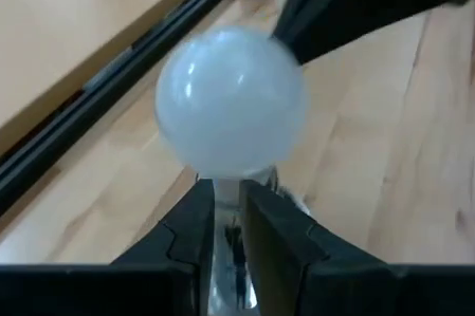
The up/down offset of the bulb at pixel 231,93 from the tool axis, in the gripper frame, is 0.03 metres up.
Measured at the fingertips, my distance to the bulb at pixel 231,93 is 0.03 metres.
